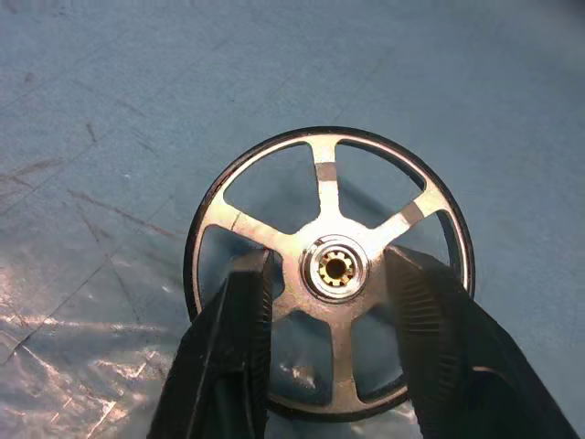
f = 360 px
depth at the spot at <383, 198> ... 15.3 cm
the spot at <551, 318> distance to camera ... 14.7 cm
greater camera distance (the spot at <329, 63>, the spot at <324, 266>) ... the spot at <329, 63>
